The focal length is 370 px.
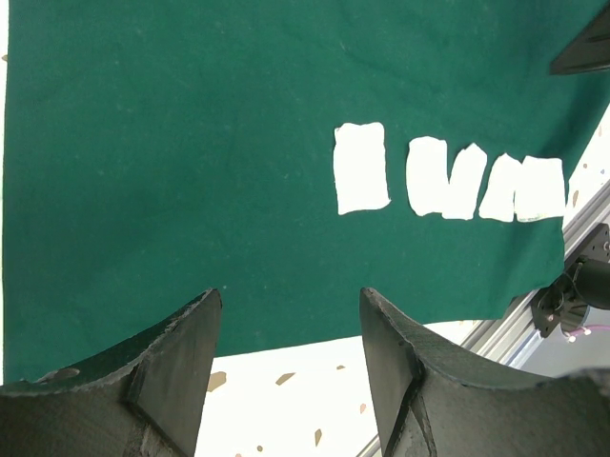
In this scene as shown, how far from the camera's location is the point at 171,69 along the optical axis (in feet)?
0.699

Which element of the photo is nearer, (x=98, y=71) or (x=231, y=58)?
(x=98, y=71)

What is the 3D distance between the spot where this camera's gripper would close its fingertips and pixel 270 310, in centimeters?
13.3

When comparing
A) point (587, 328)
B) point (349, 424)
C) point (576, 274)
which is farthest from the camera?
point (587, 328)

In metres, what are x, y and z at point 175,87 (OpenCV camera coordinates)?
(-0.079, -0.085, 0.216)

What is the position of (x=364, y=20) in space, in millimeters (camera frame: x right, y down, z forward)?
(40, -158, 276)

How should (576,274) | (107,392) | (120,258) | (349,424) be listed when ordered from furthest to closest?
(576,274) > (349,424) > (120,258) > (107,392)

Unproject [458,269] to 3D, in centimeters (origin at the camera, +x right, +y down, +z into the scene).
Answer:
(15.3, 4.0, 38.4)

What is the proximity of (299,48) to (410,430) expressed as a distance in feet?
0.797

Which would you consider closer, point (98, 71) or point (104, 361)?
point (104, 361)

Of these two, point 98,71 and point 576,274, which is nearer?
point 98,71

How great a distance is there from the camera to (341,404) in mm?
333

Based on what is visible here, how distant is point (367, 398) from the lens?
349 millimetres

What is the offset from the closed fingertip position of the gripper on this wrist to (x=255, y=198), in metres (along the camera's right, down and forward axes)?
(-0.029, -0.047, 0.106)

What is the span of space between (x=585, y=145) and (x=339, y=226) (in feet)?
1.314

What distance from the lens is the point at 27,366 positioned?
0.200 metres

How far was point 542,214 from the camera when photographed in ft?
1.492

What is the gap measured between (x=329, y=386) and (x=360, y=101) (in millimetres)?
238

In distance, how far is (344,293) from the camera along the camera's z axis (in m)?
0.309

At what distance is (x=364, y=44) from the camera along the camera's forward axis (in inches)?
10.99

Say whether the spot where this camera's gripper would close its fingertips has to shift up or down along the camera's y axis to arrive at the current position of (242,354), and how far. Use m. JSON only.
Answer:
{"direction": "down", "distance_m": 0.065}

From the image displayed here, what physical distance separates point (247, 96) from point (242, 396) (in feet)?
0.702

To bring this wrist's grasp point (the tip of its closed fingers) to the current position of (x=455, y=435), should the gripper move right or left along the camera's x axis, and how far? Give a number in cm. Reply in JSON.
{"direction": "right", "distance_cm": 3.1}

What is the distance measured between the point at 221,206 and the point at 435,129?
20.6cm

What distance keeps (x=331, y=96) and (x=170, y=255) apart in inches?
6.24

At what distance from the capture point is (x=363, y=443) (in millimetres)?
358

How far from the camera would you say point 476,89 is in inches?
13.93
